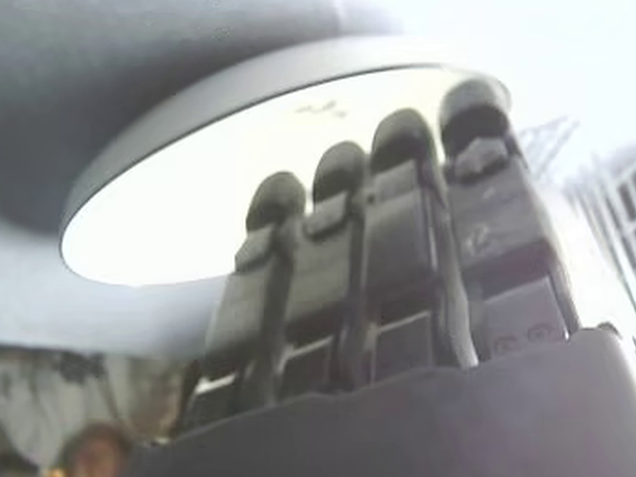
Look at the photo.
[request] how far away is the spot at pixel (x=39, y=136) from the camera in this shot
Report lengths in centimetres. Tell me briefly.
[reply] The spot at pixel (x=39, y=136) has a depth from the camera of 20 centimetres.
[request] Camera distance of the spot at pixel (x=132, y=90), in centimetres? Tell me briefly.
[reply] From the viewpoint of this photo, the spot at pixel (x=132, y=90) is 20 centimetres away.
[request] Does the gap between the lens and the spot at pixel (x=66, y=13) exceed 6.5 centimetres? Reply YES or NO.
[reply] YES
